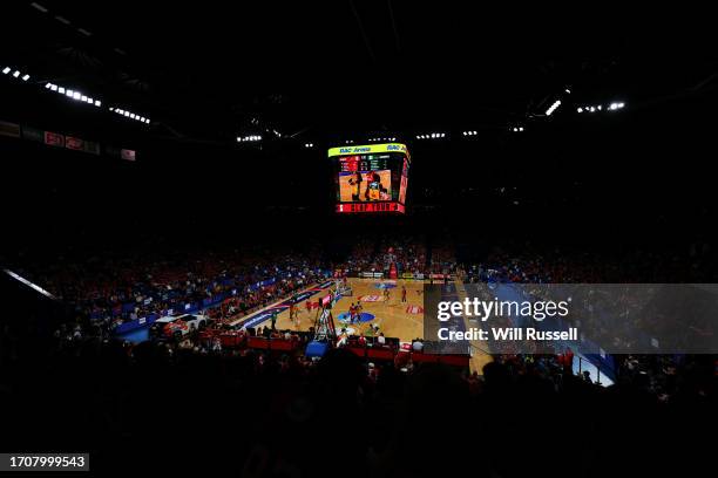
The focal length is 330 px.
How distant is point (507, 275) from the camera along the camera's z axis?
30.4 meters

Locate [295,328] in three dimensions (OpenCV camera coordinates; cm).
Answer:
(-364, 511, 1902)

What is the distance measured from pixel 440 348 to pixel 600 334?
6.60 m

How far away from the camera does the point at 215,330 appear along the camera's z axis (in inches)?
622

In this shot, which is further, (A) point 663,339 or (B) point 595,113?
(B) point 595,113

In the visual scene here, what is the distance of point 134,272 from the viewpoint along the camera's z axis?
24781 mm

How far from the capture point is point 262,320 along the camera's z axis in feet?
68.0

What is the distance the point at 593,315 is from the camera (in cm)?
1488

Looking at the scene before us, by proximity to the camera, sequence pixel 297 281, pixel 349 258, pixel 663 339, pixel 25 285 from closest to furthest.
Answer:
1. pixel 663 339
2. pixel 25 285
3. pixel 297 281
4. pixel 349 258

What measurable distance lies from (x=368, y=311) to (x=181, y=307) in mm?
12162

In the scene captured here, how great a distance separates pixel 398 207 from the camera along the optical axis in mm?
18484

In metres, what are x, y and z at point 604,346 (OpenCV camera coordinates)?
(9.54, 4.17, 12.95)

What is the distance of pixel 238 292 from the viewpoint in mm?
25859

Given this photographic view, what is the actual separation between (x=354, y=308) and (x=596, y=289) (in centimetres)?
1289

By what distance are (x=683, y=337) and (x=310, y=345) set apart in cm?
1359

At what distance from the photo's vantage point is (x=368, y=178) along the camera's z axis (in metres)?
18.7

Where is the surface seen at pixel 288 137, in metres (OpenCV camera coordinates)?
(-4.48, -6.41, 21.09)

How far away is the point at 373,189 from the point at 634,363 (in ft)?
43.4

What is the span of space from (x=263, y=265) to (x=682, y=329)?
103 feet

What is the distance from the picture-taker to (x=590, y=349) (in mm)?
13484

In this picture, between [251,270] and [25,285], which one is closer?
[25,285]

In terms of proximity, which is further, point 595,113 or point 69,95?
point 595,113

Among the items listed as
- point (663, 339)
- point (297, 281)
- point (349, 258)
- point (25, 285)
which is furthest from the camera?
point (349, 258)
